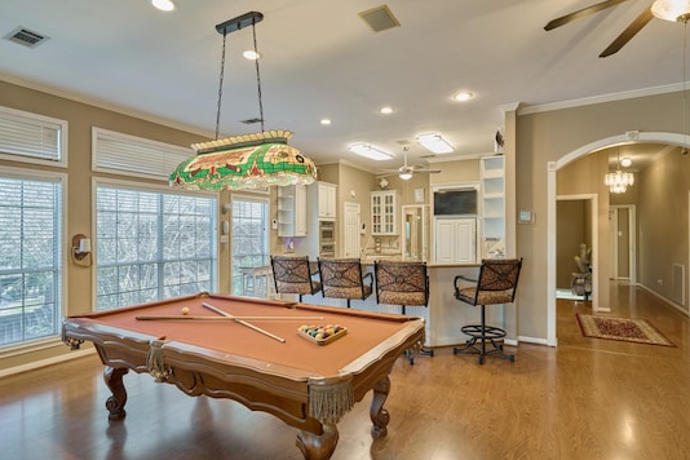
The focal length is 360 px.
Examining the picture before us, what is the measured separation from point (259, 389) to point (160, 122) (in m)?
4.50

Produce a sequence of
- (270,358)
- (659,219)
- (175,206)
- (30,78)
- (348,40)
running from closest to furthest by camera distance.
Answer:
(270,358) → (348,40) → (30,78) → (175,206) → (659,219)

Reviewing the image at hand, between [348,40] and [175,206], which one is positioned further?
[175,206]

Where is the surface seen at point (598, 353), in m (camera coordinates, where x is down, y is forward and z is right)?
(1.44, 4.15, 2.96)

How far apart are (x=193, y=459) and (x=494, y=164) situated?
5.87m

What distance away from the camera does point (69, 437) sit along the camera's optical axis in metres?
2.53

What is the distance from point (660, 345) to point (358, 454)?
171 inches

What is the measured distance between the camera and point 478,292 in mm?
3841

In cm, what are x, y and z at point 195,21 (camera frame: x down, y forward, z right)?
(-157, 270, -112)

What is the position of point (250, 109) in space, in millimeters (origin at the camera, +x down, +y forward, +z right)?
(-1580, 4705, -1238)

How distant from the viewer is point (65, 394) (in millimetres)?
3221

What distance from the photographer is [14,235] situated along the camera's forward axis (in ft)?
12.3

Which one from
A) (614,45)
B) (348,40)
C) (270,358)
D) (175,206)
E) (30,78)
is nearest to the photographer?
(270,358)

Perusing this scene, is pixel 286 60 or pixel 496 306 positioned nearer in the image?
pixel 286 60

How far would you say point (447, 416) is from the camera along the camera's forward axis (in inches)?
109

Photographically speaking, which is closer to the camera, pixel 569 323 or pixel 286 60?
pixel 286 60

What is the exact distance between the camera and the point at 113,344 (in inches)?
91.5

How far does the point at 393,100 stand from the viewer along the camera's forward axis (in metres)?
4.31

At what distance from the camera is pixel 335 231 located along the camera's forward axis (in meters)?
7.96

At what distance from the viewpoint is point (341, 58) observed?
10.7ft

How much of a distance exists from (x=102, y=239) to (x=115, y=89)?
5.94 ft

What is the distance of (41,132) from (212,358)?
3740 mm

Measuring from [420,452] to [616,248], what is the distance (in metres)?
10.7
